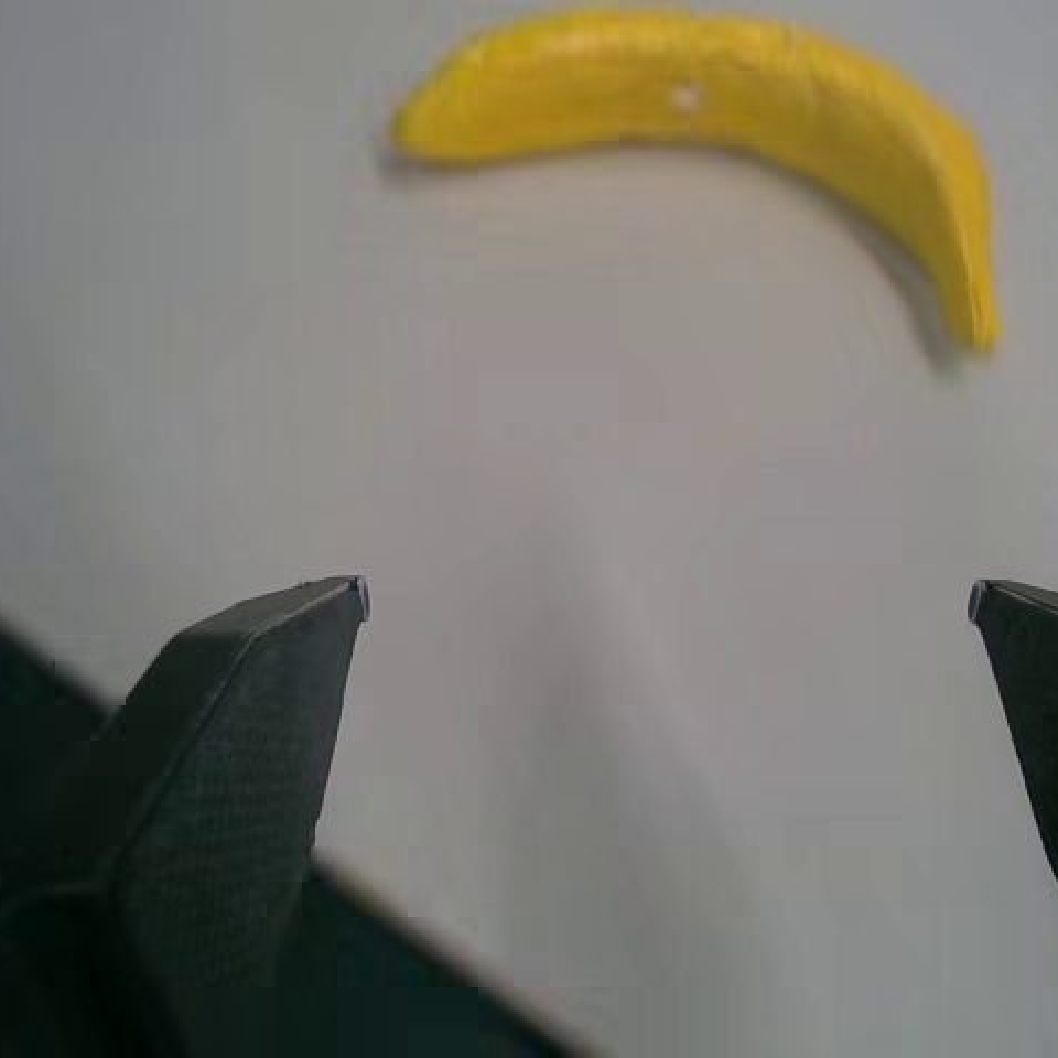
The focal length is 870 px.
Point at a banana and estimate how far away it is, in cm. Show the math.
Pixel: (730, 100)
Edges: (461, 46), (991, 232)
Size in pixels = sqrt((991 - 461)^2 + (232 - 46)^2) = 562 px
Actual size ≈ 13.5 cm
Distance = focal length * actual size / size in pixels = 870 * 13.5 / 562 = 20.9 cm
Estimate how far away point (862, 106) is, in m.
0.210
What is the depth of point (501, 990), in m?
0.141
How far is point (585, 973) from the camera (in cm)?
13.9
